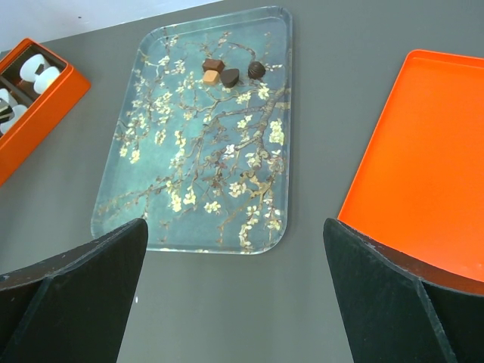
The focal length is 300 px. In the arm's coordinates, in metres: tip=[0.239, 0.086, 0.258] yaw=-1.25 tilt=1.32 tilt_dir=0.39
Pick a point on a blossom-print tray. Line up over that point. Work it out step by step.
Blossom-print tray: at (197, 165)
Where the gripper would land: (292, 283)
Gap right in the image ≈ -0.134 m
Gap up in the image ≈ 0.178 m
Image right, in the arm's axes = (cos(yaw), sin(yaw)) = (cos(-1.25), sin(-1.25)) = (0.315, -0.949)
Image up, in the arm's axes = (-sin(yaw), cos(yaw)) = (0.949, 0.315)
Move = gap right · image right + gap up · image up = -0.134 · (0.315, -0.949) + 0.178 · (0.949, 0.315) = (0.127, 0.183) m
Target = tip + move = (0.239, 0.086) + (0.127, 0.183) = (0.366, 0.269) m
Length of the move = √(0.127² + 0.183²) = 0.223 m
Lined up before moving (within 0.02 m)? 0.223 ≥ 0.02, so no
